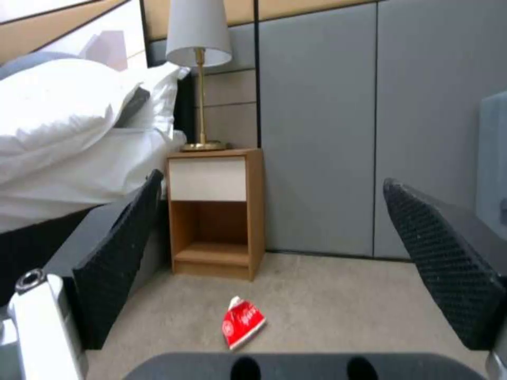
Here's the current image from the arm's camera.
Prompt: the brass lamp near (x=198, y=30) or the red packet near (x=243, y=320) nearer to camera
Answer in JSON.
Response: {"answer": "red packet"}

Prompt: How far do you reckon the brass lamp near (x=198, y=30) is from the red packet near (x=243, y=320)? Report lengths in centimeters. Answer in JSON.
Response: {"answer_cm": 85.9}

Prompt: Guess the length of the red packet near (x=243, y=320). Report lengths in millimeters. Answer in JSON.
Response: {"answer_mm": 134}

